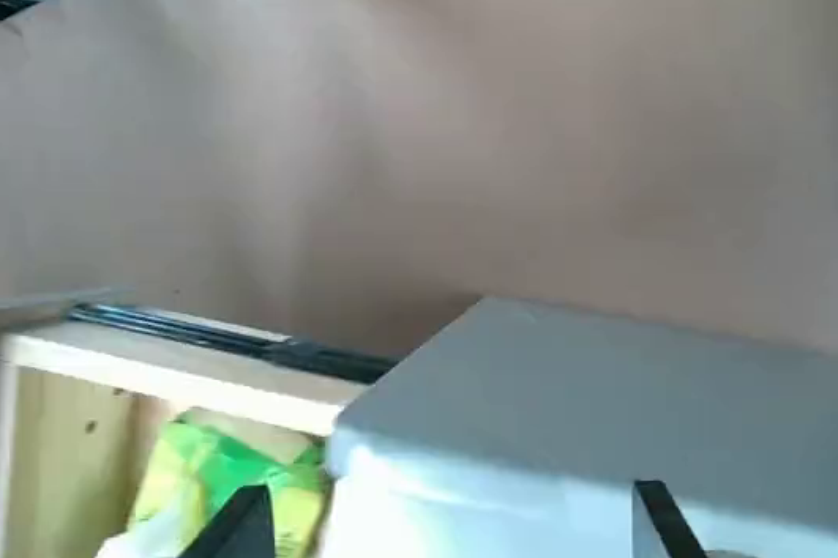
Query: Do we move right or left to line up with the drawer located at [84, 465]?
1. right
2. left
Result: 2. left
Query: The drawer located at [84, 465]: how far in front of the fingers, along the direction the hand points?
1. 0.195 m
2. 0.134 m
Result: 1. 0.195 m
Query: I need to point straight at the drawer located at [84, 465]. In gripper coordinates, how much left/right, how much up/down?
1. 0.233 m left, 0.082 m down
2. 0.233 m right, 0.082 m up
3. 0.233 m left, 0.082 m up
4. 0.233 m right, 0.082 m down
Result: 1. 0.233 m left, 0.082 m down
